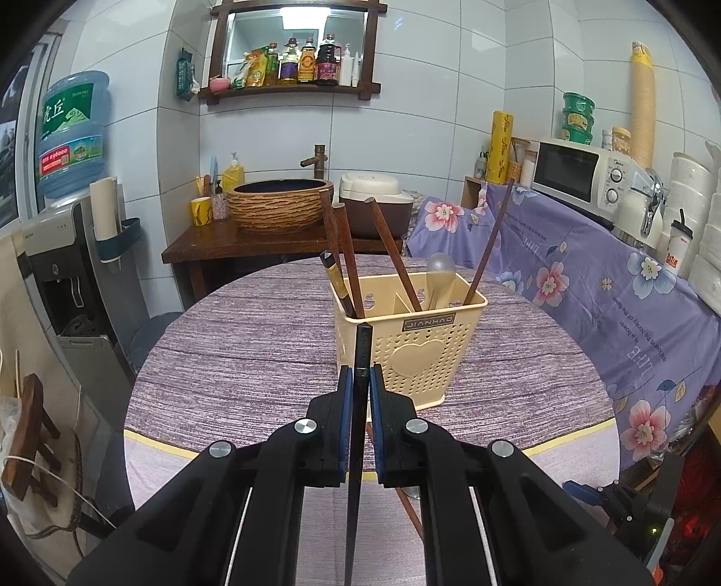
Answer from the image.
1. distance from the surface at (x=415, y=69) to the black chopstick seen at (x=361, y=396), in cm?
Around 140 centimeters
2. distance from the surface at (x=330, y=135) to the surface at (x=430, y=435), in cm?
Around 125 centimeters
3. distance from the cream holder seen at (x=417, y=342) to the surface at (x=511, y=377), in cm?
Around 23 centimeters
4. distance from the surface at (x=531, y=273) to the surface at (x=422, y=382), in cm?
Around 81 centimeters
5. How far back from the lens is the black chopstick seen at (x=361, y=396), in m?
Around 0.11 meters
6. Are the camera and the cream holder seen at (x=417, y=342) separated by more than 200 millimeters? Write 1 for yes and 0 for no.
1
